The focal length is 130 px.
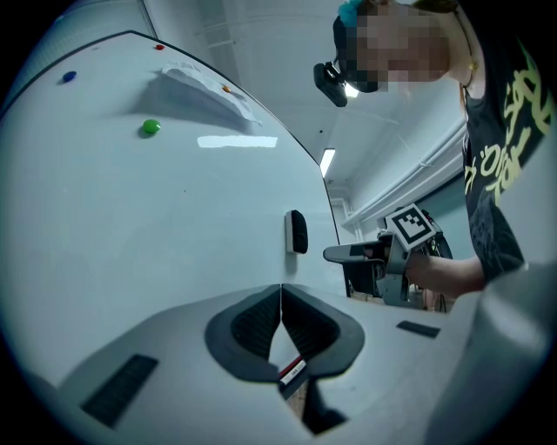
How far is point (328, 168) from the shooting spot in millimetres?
3405

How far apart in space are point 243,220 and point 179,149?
0.173 metres

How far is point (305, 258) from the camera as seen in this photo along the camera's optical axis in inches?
15.26

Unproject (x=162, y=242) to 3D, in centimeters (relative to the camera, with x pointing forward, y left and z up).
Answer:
(13.5, 14.8, -2.5)

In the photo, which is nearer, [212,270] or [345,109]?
[212,270]

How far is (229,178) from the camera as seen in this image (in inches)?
9.80

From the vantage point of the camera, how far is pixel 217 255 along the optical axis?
190mm

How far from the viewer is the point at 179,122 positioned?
18.1cm

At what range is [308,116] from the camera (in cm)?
208.4

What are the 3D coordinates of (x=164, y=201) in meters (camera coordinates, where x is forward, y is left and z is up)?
(0.148, 0.158, 0.030)

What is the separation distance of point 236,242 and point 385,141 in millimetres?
3930

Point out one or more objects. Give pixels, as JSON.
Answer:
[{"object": "paper sheet", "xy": [204, 82]}]

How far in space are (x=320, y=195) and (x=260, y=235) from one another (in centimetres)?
52.8

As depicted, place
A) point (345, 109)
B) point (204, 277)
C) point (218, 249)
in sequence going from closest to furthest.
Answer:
point (204, 277) → point (218, 249) → point (345, 109)

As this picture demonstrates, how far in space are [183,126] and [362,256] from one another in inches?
16.03

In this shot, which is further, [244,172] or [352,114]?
[352,114]

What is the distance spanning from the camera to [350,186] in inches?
160.24

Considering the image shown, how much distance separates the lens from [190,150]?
0.193m
